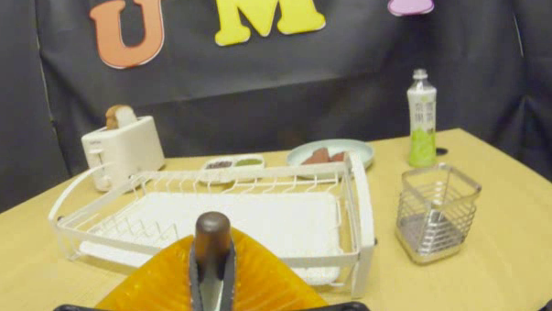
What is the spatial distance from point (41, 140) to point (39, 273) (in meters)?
0.831

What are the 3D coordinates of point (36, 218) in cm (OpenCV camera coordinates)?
(-49.2, 18.2, 46.3)

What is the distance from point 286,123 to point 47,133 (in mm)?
904

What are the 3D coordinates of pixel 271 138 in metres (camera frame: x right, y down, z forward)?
(-0.014, -0.062, 0.935)

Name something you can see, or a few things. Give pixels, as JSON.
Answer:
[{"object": "white dish rack", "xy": [359, 219]}, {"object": "wire basket", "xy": [436, 212]}, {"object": "thin spoon", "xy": [211, 238]}, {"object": "orange plate", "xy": [167, 284]}, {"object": "table", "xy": [488, 293]}]

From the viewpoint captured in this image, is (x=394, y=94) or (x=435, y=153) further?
(x=394, y=94)

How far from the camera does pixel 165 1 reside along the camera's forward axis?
2.626 ft

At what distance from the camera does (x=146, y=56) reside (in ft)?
2.836

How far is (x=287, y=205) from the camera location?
1.611ft

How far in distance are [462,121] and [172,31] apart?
41.13 inches

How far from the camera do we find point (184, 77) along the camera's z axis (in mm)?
890

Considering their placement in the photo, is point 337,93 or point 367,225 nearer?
point 367,225

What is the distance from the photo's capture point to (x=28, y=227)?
1.404ft

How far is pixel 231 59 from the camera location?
865 mm

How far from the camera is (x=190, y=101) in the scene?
0.916 m

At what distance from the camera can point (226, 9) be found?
812 mm

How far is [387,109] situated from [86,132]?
3.539 feet

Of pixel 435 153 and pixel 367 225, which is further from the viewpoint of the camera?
pixel 435 153
